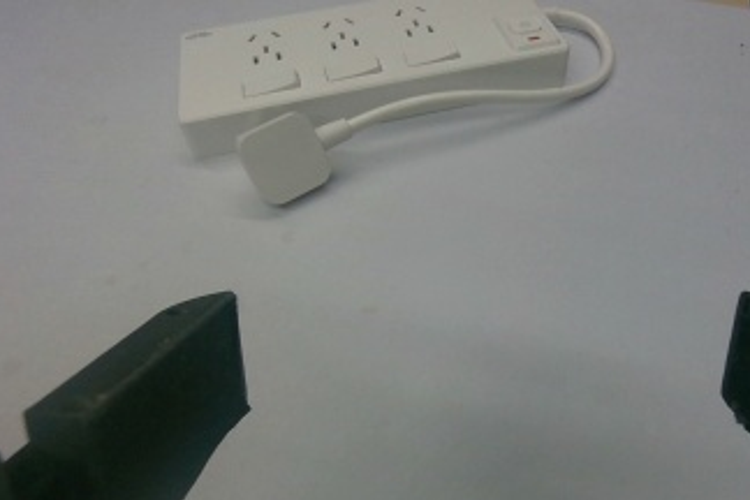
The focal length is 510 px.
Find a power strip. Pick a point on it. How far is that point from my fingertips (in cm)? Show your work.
Where the fingertips would meet: at (474, 306), depth ≈ 11.2 cm
Power strip: at (325, 63), depth ≈ 27.4 cm
Forward = object depth - fingertip depth = 27.4 - 11.2 = 16.2 cm
Right of the fingertips ≈ -6.8 cm
Down from the fingertips ≈ -12.3 cm
Straight-line distance = √(forward² + right² + down²) = √(16.2² + (-6.8)² + (-12.3)²) = 21.4 cm
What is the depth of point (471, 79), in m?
0.275
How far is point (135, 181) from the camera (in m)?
0.261
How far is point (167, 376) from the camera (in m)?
0.070
